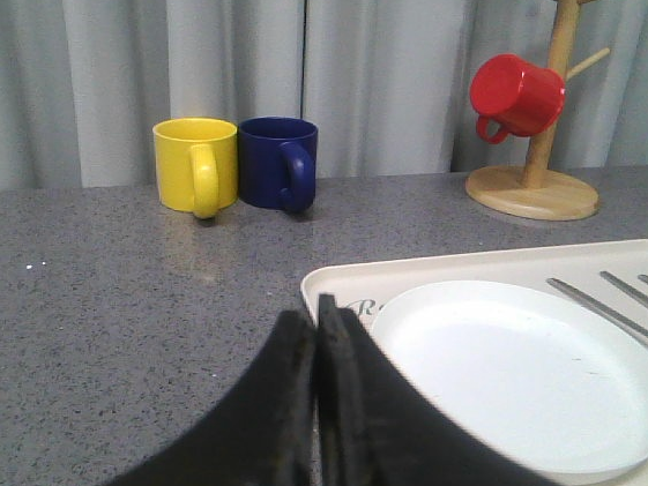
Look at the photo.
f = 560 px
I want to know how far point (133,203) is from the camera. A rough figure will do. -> Somewhere near 0.61 meters.
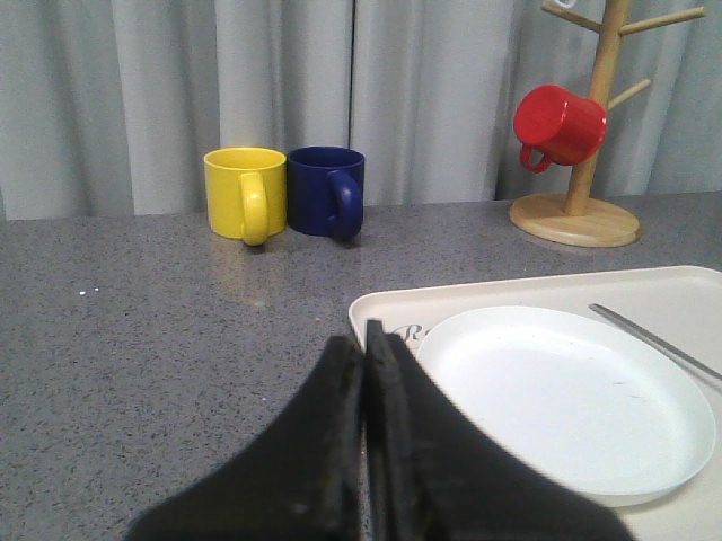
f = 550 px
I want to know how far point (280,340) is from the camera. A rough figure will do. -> Somewhere near 0.43 meters.
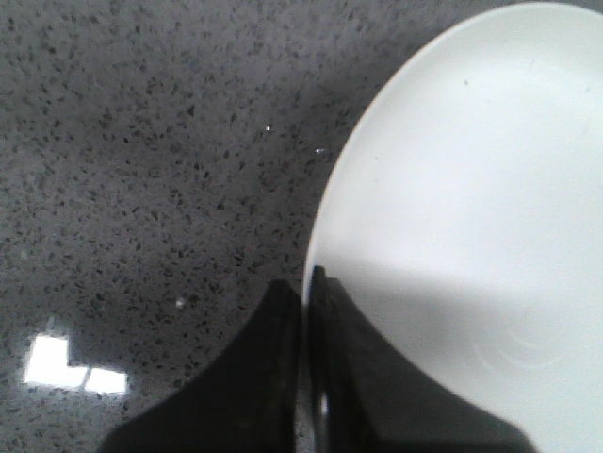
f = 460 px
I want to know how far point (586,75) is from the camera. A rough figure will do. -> Somewhere near 0.16 meters.
